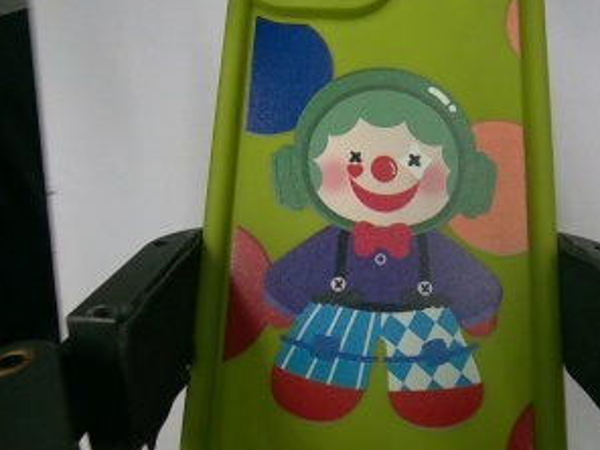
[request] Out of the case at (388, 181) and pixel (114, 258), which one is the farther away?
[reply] The farther one is pixel (114, 258).
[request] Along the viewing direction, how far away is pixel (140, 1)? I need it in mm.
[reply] About 208mm from the camera.
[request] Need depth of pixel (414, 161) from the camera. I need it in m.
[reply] Approximately 0.083m.
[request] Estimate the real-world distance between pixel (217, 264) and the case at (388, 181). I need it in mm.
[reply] Roughly 35mm.
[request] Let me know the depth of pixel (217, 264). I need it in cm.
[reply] Roughly 8.2cm from the viewpoint.
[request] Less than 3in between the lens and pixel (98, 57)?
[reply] No.
